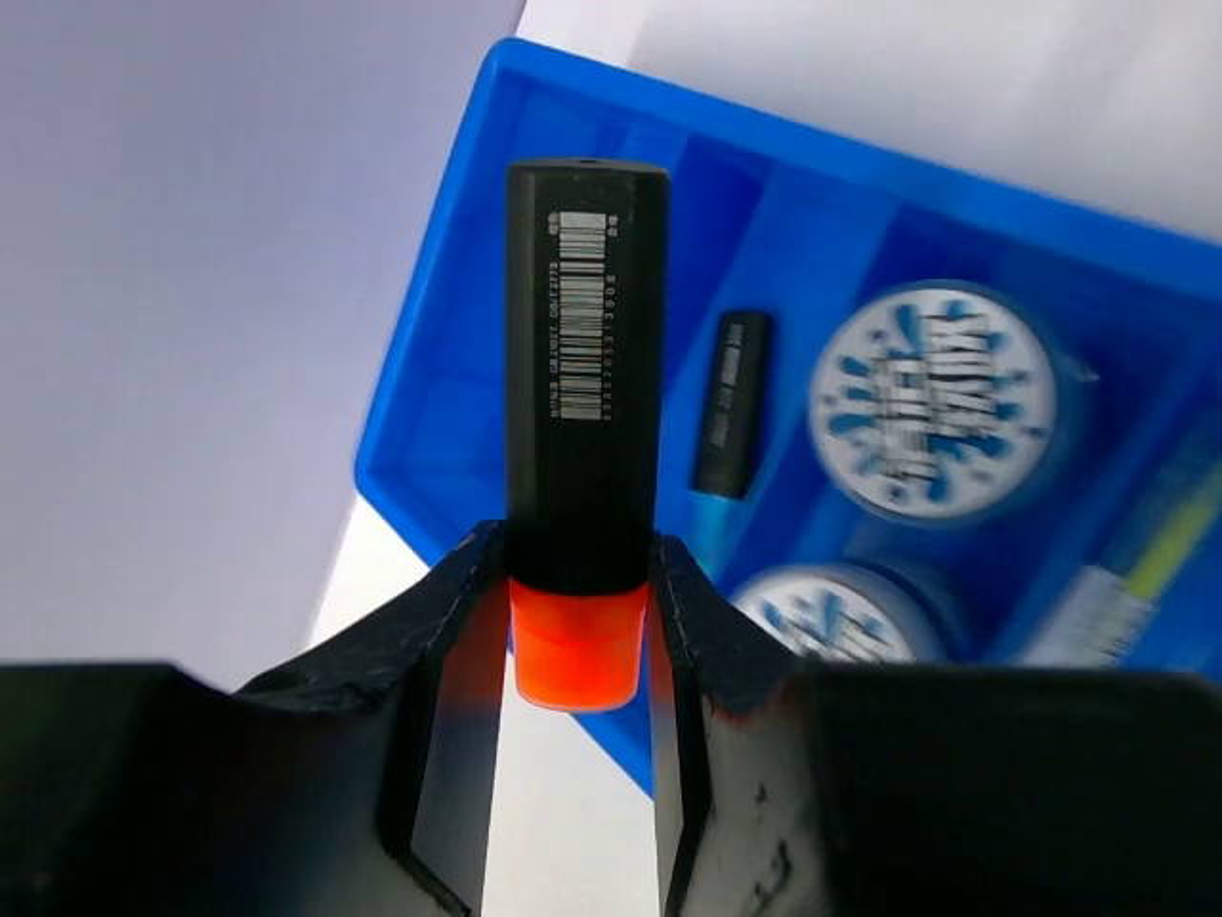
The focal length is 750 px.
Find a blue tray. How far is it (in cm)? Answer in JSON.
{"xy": [799, 220], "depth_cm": 28.9}
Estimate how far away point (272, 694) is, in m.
0.07
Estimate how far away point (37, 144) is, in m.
0.29
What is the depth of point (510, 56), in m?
0.28
